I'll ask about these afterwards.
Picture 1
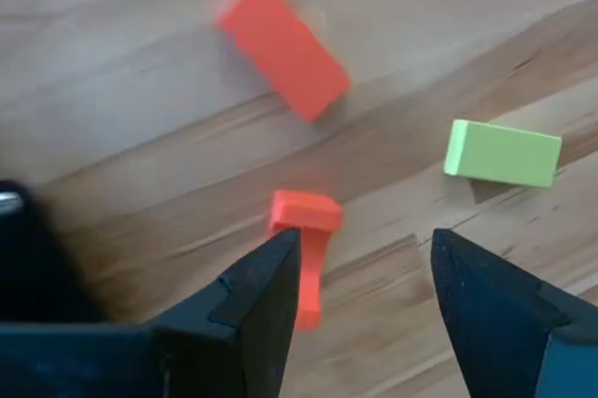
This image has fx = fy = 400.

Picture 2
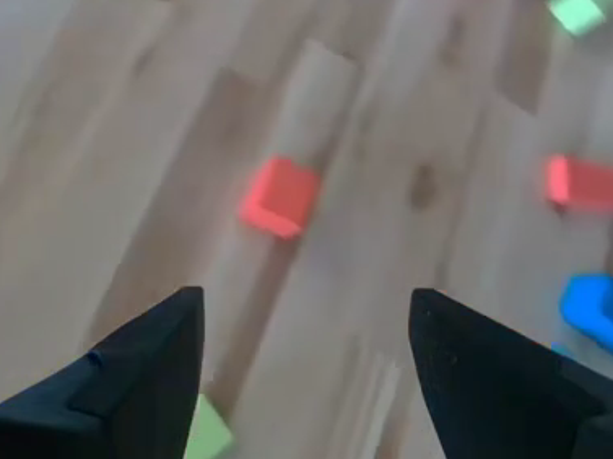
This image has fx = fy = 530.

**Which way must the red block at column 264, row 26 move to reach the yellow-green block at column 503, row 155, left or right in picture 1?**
Right

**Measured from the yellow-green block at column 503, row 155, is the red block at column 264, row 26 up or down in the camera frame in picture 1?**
Up

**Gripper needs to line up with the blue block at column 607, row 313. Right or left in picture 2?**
Right

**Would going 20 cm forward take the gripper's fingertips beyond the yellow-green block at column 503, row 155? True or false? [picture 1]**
True

